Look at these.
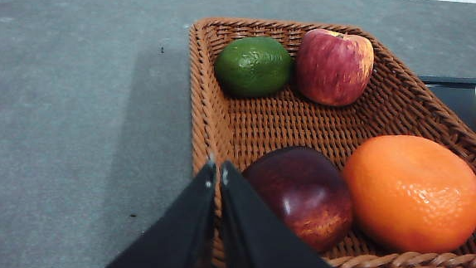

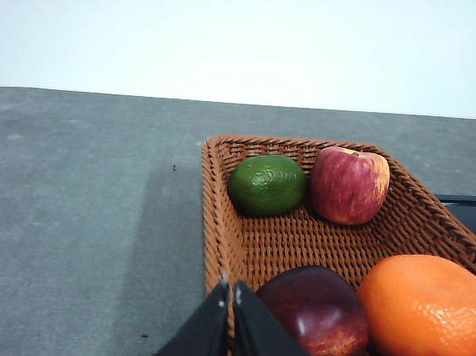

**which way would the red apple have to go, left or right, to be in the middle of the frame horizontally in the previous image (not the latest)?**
left

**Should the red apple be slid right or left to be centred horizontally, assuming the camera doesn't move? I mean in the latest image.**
left

